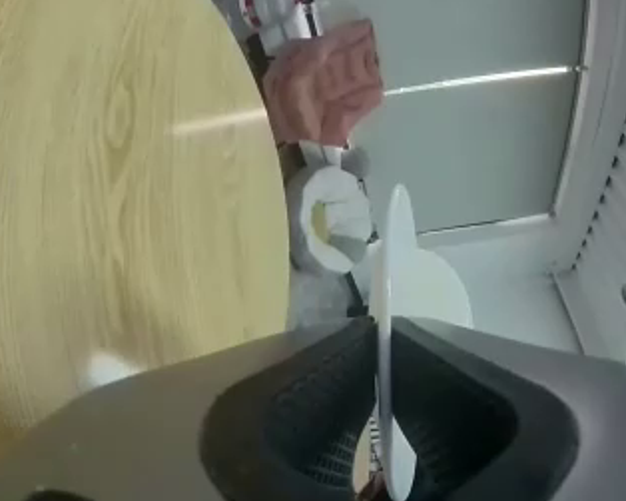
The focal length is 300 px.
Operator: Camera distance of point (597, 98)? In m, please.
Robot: 1.498 meters.
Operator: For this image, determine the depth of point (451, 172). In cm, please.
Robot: 251.0 centimeters.
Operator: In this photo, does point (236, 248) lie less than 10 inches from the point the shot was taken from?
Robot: No.
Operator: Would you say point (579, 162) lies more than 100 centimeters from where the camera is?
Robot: Yes.
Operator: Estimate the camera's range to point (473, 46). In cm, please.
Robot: 160.8 centimeters.
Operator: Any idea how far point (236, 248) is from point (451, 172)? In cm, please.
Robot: 260.0 centimeters.
